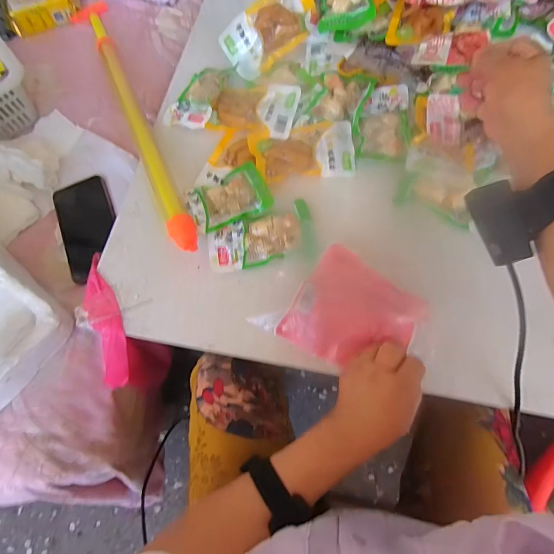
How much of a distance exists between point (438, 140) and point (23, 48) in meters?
0.75

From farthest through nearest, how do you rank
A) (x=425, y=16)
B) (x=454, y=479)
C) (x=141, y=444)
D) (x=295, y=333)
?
(x=141, y=444), (x=425, y=16), (x=454, y=479), (x=295, y=333)

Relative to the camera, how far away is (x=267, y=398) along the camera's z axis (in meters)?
0.42

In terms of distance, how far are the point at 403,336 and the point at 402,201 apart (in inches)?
6.71

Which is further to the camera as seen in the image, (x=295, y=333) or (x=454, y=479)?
(x=454, y=479)

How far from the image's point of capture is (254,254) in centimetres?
42.9

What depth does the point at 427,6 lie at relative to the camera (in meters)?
0.48

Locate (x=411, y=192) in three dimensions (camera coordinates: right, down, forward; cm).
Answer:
(16.4, -10.4, 43.8)

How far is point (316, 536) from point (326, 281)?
0.23 metres

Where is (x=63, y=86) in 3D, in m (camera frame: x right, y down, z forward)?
(-0.369, -0.330, 0.619)

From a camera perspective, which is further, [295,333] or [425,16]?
[425,16]

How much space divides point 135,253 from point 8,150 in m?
0.26

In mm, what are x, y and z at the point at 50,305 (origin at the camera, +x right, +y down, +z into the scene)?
(-269, 34, 425)

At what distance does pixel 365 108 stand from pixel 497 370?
0.37m

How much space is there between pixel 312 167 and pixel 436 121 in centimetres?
16.9

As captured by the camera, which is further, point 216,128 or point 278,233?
point 216,128

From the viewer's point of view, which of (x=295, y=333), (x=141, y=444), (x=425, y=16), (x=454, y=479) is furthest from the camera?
(x=141, y=444)

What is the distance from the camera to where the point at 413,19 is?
47.9 cm

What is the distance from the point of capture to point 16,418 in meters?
0.42

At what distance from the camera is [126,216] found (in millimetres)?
467

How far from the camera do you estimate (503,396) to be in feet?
1.22

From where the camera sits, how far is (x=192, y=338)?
0.41 meters

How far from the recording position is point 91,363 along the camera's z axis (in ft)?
1.49
